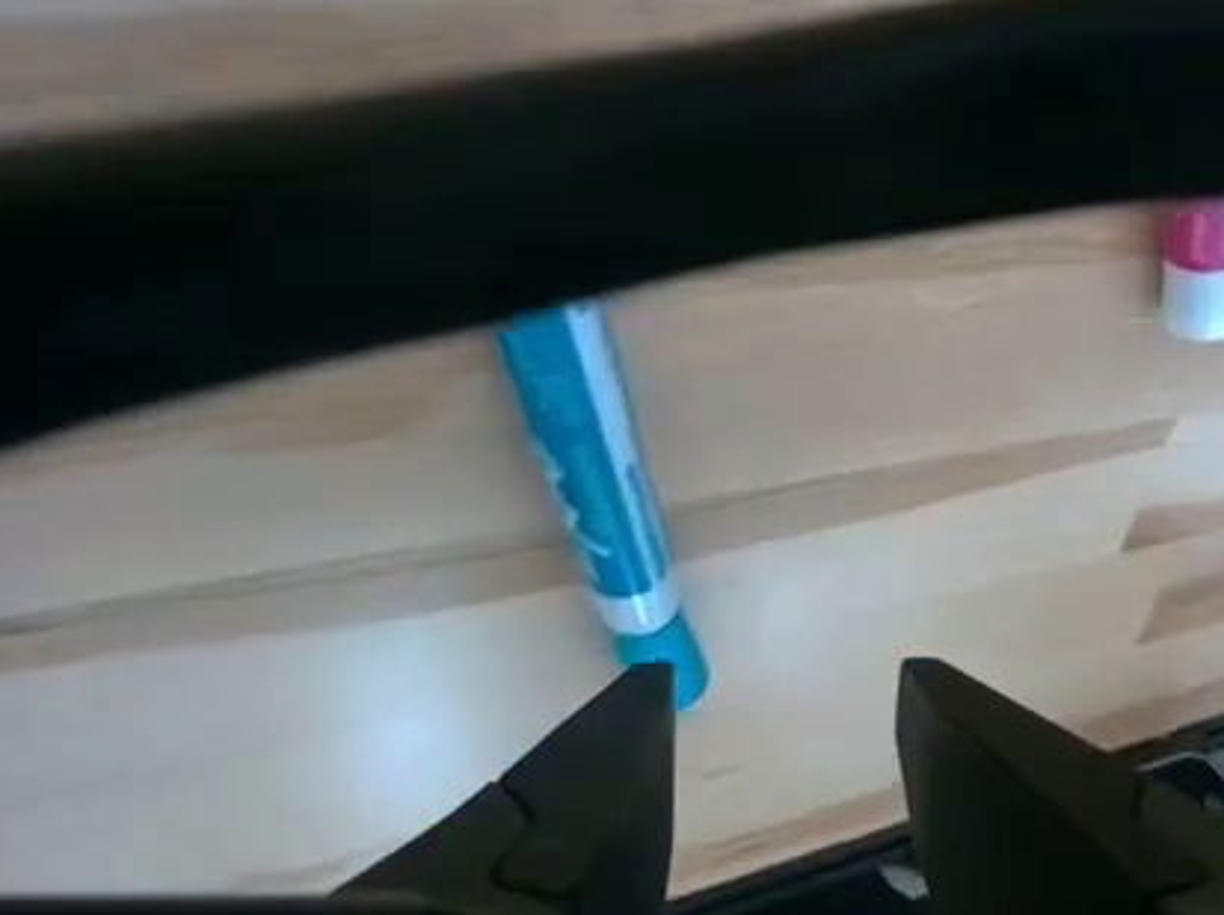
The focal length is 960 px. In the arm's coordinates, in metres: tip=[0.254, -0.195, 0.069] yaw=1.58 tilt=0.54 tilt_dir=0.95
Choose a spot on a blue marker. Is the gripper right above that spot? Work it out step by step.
Blue marker: at (600, 507)
Spot straight below the gripper: (594, 436)
Error right in the image ≈ 0.001 m
Error up in the image ≈ -0.016 m
Image right, in the arm's axes = (cos(yaw), sin(yaw)) = (cos(1.58), sin(1.58)) = (-0.009, 1.000)
Image up, in the arm's axes = (-sin(yaw), cos(yaw)) = (-1.000, -0.009)
Move = error right × image right + error up × image up = 0.001 × (-0.009, 1.000) + (-0.016) × (-1.000, -0.009) = (0.016, 0.001) m
Target = tip + move = (0.254, -0.195) + (0.016, 0.001) = (0.270, -0.194) m
Length of the move = √(0.016² + 0.001²) = 0.016 m
Lined up (within 0.02 m)? 0.016 < 0.02, so yes
